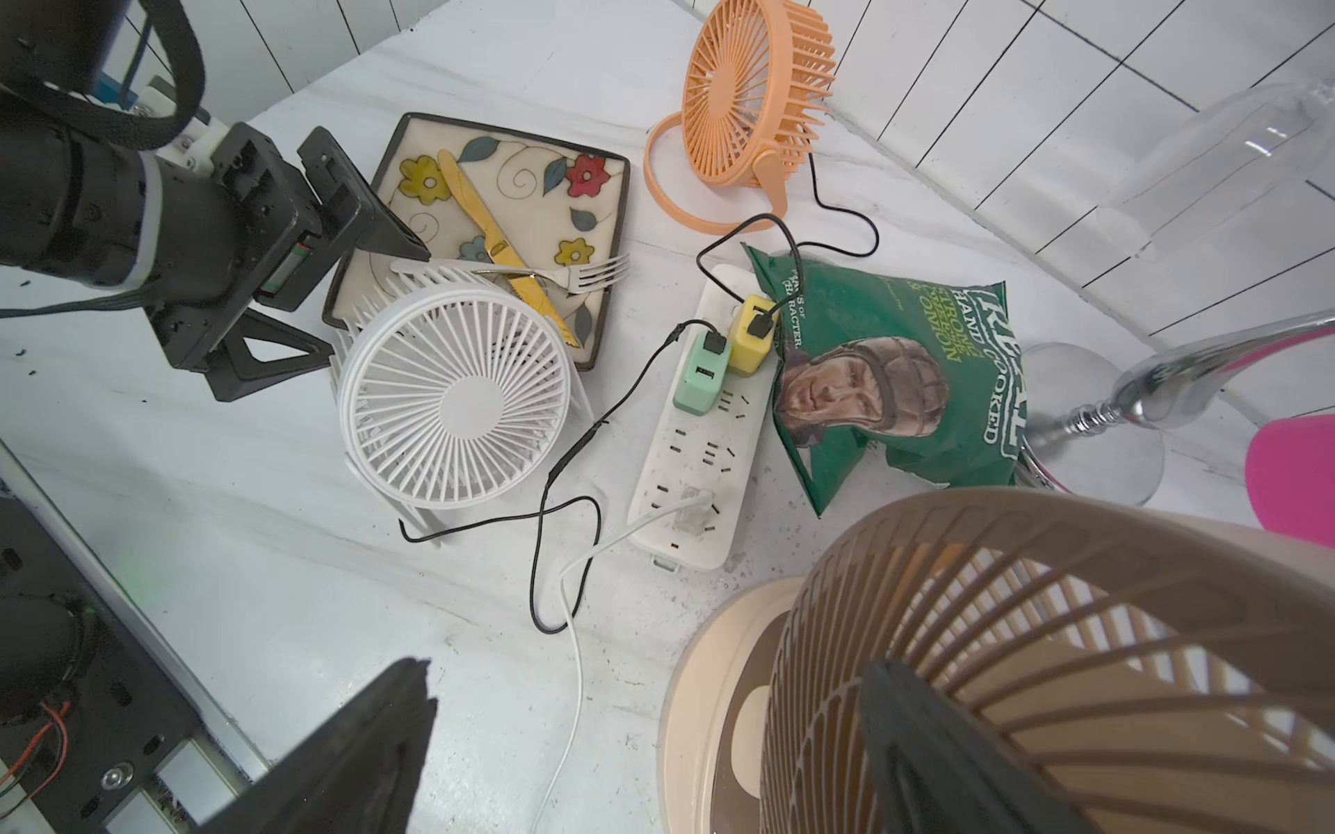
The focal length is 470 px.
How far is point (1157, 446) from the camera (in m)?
0.397
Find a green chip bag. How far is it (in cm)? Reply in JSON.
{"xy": [887, 374], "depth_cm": 31.5}
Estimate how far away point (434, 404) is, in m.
0.258
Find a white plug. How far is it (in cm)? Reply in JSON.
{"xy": [694, 515], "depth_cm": 32.3}
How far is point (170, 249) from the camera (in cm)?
18.3
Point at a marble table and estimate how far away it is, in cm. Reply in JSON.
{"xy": [216, 541], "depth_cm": 31.0}
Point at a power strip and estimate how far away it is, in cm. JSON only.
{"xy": [694, 462], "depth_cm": 34.0}
